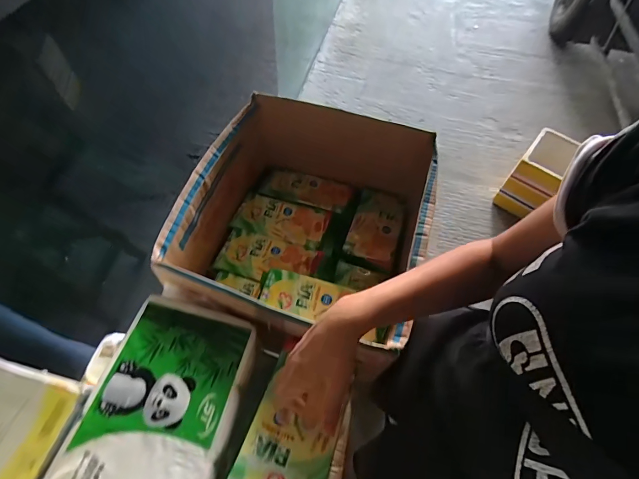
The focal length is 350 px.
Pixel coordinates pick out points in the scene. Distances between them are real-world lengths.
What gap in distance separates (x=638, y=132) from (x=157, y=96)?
187.4 centimetres

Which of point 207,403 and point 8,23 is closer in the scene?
point 207,403

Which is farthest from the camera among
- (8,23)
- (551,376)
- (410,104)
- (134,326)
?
(410,104)

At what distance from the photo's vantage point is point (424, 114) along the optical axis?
211.2cm

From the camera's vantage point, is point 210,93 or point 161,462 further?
point 210,93

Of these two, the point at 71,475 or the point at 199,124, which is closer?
the point at 71,475

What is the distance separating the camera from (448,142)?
79.15 inches

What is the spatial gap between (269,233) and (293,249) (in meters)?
0.072

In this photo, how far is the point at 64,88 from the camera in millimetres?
1650

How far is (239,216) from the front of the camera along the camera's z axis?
0.784 metres

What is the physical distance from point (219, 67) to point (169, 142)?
0.487 meters

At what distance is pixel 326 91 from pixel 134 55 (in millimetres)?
995

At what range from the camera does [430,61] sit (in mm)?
2448

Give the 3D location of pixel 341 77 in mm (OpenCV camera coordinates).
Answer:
(135, -998, 2173)

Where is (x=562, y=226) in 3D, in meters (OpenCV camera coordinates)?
(0.193, -0.010, 0.282)

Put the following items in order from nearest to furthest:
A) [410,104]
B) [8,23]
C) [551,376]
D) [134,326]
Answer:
[551,376] → [134,326] → [8,23] → [410,104]

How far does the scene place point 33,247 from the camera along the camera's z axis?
3.958 ft

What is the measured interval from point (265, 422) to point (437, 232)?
1.431m

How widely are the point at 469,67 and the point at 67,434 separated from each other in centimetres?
289.1

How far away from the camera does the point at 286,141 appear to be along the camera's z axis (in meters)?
0.776

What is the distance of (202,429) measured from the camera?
0.421 m

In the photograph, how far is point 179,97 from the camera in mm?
1677

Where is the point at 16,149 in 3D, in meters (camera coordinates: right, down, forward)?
(-0.966, -0.287, 1.129)
